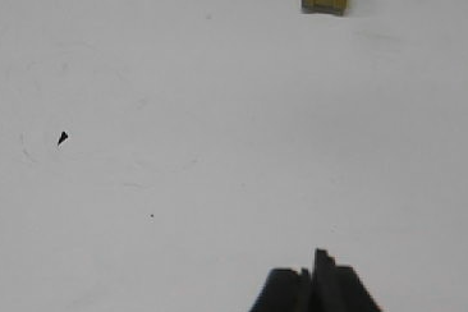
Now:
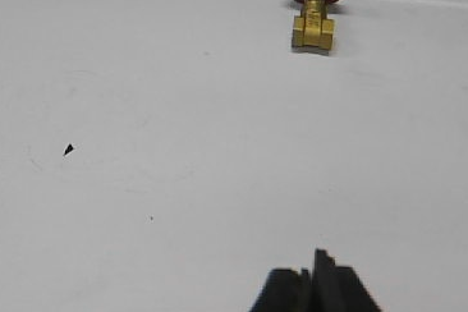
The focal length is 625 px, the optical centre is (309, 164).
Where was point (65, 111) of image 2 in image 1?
[57, 92]
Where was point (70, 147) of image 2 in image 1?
[64, 135]
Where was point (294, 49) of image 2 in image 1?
[304, 9]
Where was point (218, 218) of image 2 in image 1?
[222, 214]
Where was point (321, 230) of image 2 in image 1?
[331, 226]
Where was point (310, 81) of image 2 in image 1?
[321, 47]
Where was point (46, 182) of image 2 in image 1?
[40, 176]
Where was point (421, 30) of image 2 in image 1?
out of view
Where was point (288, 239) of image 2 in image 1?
[297, 238]
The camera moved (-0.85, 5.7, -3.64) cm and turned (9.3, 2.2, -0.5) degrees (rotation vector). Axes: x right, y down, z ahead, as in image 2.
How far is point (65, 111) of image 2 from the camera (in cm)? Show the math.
Same point in image 1: (57, 92)
Lens distortion: small
With the camera's turn undone = (57, 92) rotated by (-9.3, -2.2, 0.5) degrees = (30, 191)
Disparity in y = 191 - 111 = 80 px
Pixels from centre = 191 - 164 = 27 px
Depth = (focal length * move down - pixels from centre * move ahead) / disparity = (625 * 5.7 - 27 * (-3.64)) / 80 = (3562.5 - (-98.28)) / 80 = 3660.78 / 80 = 45.8 cm
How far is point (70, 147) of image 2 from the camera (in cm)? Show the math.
Same point in image 1: (64, 135)
Lens distortion: small
With the camera's turn undone = (64, 135) rotated by (-9.3, -2.2, 0.5) degrees = (34, 235)
Disparity in y = 235 - 147 = 88 px
Pixels from centre = 235 - 164 = 71 px
Depth = (focal length * move down - pixels from centre * move ahead) / disparity = (625 * 5.7 - 71 * (-3.64)) / 88 = (3562.5 - (-258.44)) / 88 = 3820.94 / 88 = 43.4 cm
